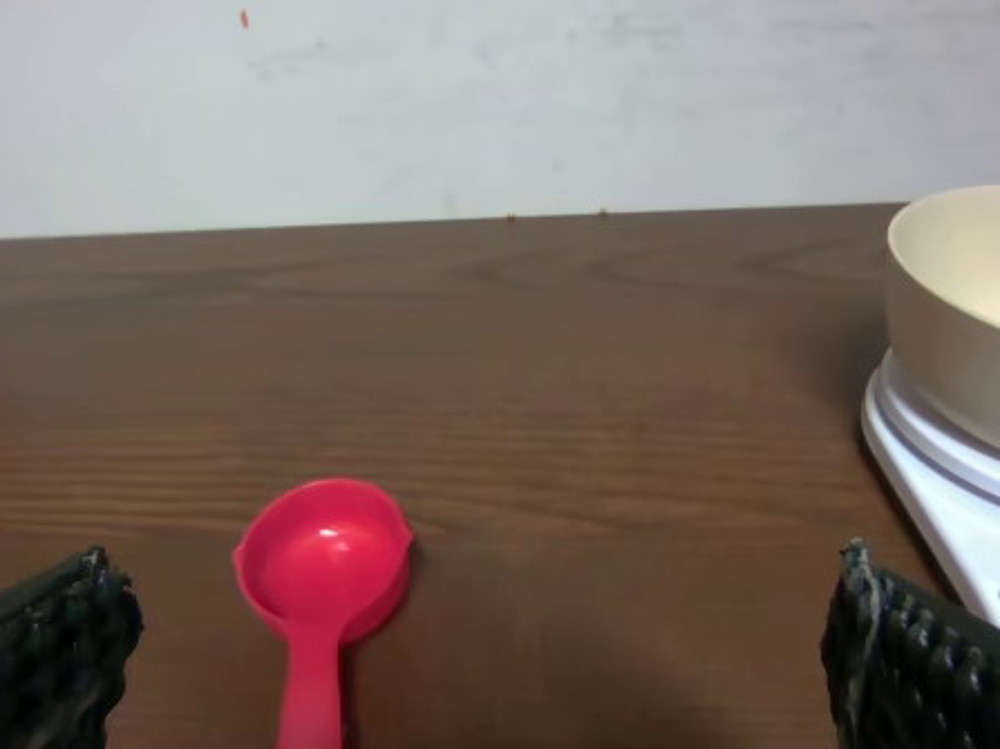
Operator: If the scoop at (318, 557) were pushed directly toward the centre of the photo, which way would it move in the image, right or left?
[A] left [B] right
Robot: [B]
Operator: Sweeping left in the camera image, does the gripper travel away from or toward the scoop at (318, 557)?
[A] away from [B] toward
Robot: [B]
